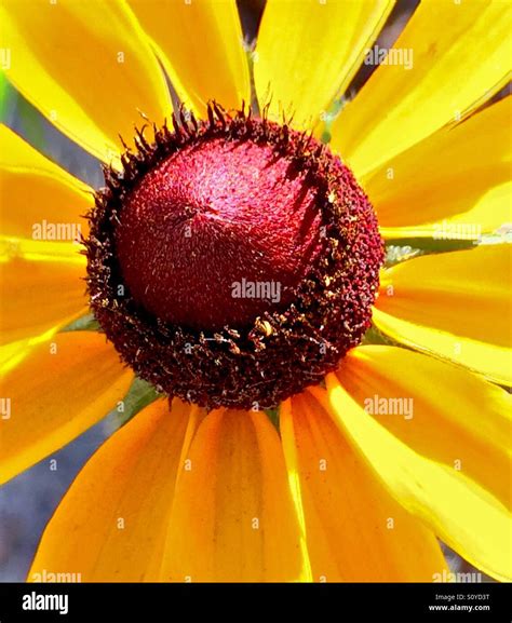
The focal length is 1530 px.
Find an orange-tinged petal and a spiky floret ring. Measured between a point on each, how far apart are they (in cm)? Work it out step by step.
Orange-tinged petal: at (351, 506), depth: about 9.9 cm
Spiky floret ring: at (232, 260), depth: about 9.2 cm
Difference across the image: about 1.8 cm
Depth difference = 9.9 - 9.2 = 0.7 cm
Distance = sqrt(difference across the image^2 + depth difference^2) = sqrt(1.8^2 + 0.7^2) = 1.9 cm
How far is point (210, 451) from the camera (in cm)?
10.1
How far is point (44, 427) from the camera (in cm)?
10.3
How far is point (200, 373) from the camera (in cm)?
9.5
